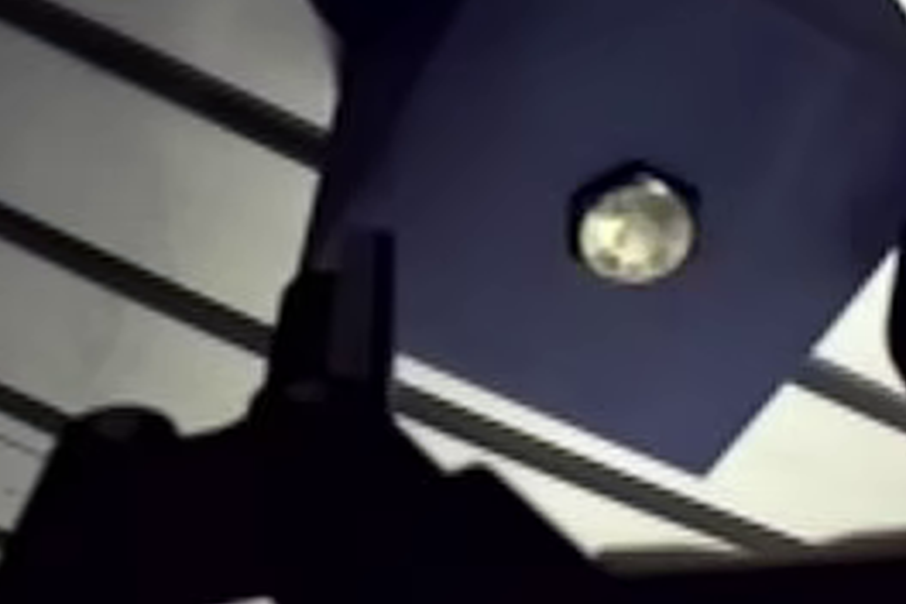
Looking at the picture, what's the actual width of the bolt (centimeters)? No need to be exact. Just the number.
=> 2
Estimate how far from the lens the blue block is. Measure in centimeters. No need to be exact. Just the number.
=> 17
What depth would a depth sensor at the camera report for the bolt (centimeters)? No need to be exact. Just the number.
=> 18
